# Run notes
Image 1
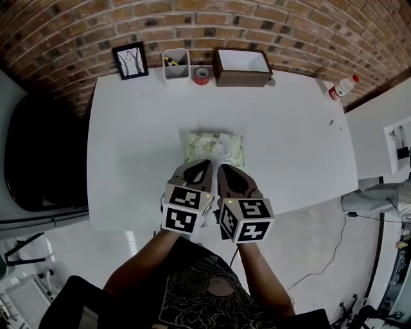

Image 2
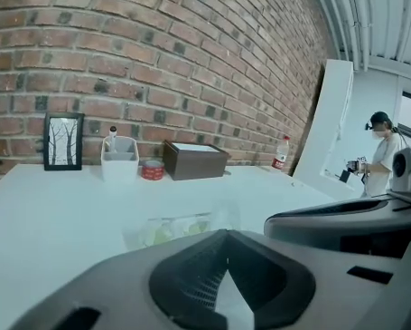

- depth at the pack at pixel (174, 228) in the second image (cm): 15.6
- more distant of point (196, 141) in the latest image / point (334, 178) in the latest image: point (334, 178) in the latest image
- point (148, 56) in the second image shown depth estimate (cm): 32.9
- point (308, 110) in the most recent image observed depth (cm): 100.4
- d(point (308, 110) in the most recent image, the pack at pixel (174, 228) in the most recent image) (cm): 142.9
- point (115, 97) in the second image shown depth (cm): 33.6
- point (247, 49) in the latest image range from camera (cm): 46.8
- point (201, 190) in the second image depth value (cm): 39.2
